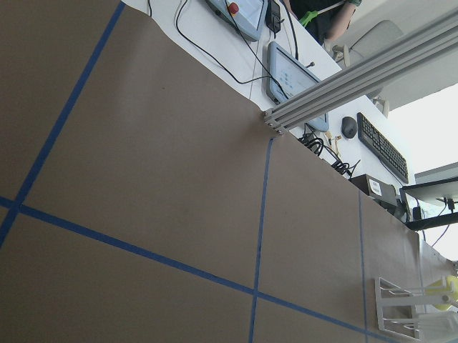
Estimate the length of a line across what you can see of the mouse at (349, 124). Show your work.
True size ≈ 8.8 cm
Endpoints: (349, 116), (349, 138)
Apparent size = 138 - 116 = 22 px
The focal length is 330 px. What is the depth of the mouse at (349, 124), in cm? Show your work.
Distance from the camera = focal length * true size / apparent size = 330 * 8.8 / 22 = 132.0 cm
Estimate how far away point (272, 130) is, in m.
0.772
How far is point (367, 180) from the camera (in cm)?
115.0
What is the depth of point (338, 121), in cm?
128.9
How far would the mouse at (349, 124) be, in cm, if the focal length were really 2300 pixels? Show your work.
Distance from the camera = focal length * true size / apparent size = 2300 * 8.8 / 22 = 920.0 cm
